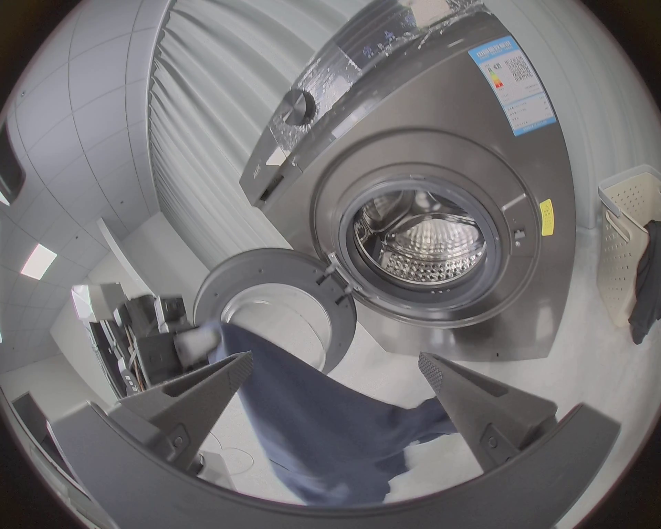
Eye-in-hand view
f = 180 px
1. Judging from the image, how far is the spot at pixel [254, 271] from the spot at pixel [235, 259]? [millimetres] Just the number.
56
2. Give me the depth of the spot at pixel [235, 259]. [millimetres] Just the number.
391
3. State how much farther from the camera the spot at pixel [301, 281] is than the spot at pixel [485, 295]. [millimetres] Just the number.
144
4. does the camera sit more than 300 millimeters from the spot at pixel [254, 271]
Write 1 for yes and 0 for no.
1
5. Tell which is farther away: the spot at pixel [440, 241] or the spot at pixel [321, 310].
spot at pixel [440, 241]
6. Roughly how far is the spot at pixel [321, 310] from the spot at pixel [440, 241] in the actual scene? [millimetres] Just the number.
454
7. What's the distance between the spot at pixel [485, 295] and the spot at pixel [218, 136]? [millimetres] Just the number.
1575
